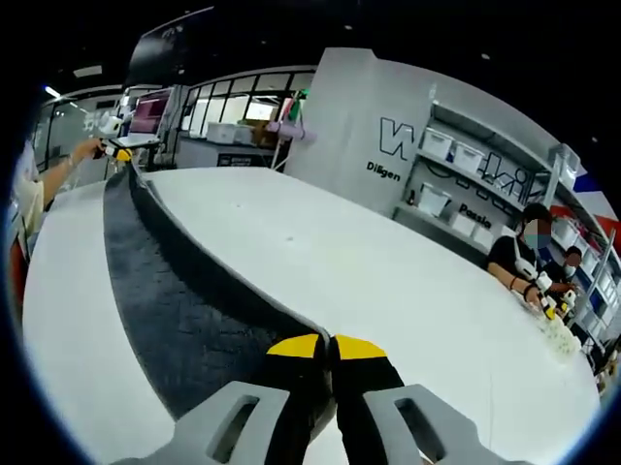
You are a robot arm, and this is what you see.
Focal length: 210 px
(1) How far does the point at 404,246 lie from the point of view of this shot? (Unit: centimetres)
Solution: Estimated at 63.3 cm.
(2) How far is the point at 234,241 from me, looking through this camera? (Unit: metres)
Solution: Depth: 0.368 m.
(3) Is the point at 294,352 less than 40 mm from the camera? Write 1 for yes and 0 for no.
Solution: 0
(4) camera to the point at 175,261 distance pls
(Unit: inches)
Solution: It's 7.9 in away.
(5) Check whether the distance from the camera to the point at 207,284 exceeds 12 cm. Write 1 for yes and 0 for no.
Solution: 1
